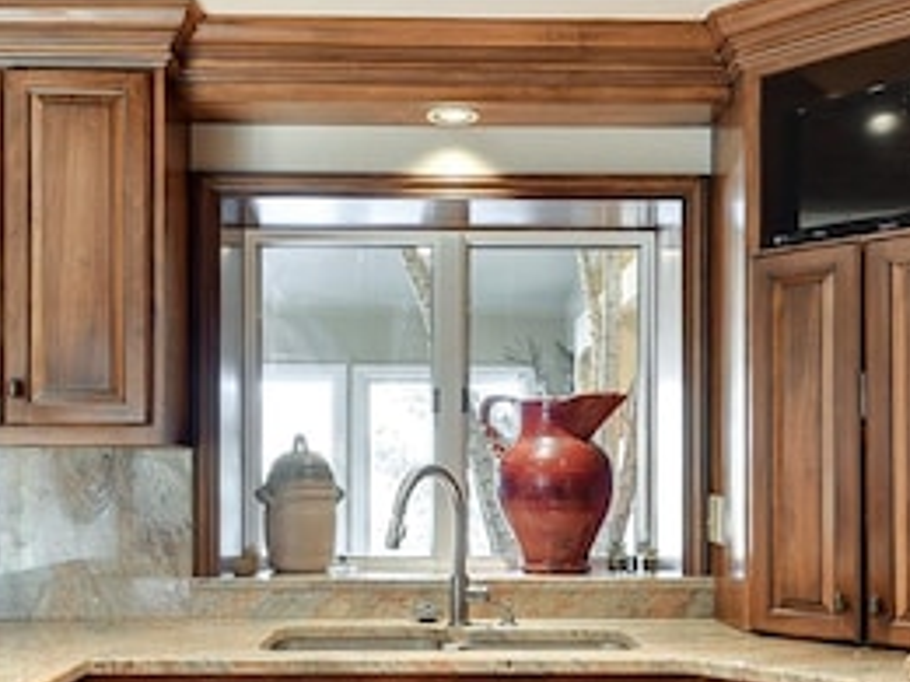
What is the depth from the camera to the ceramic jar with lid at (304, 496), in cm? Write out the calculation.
Edges: (299, 434), (299, 574)
Physical span parallel to the image plane ≈ 38.6 cm
Apparent span = 574 - 434 = 140 px
Focal length ≈ 1140 px
Distance = focal length · physical span / apparent span = 1140 · 38.6 / 140 = 314.3 cm
